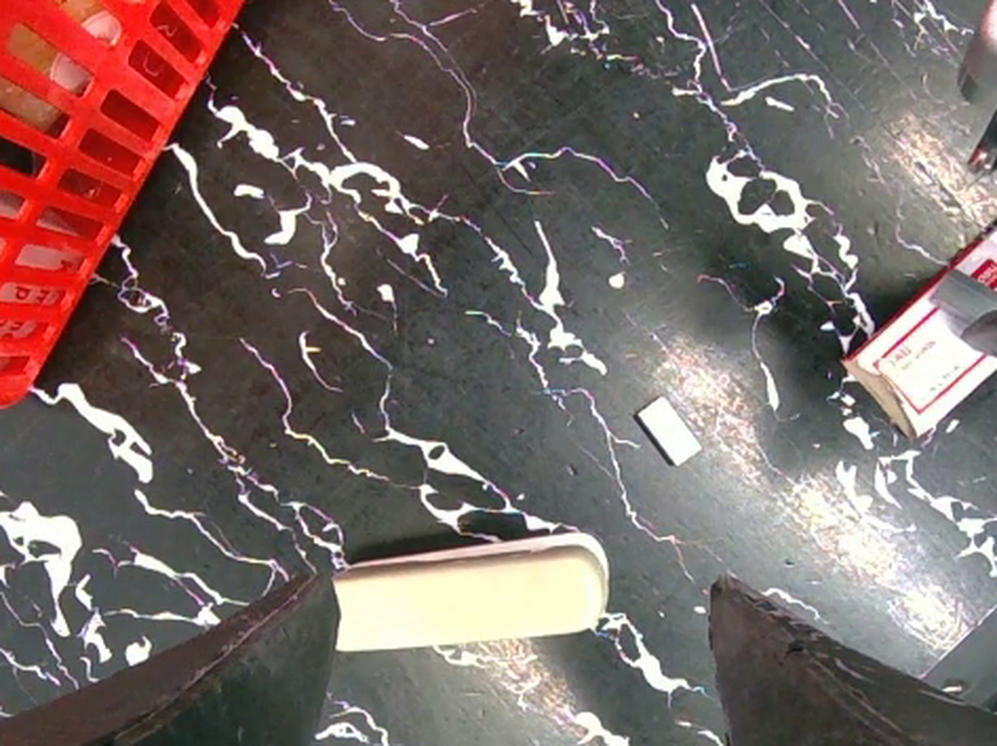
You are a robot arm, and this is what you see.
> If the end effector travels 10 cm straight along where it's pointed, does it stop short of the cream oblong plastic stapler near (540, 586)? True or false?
False.
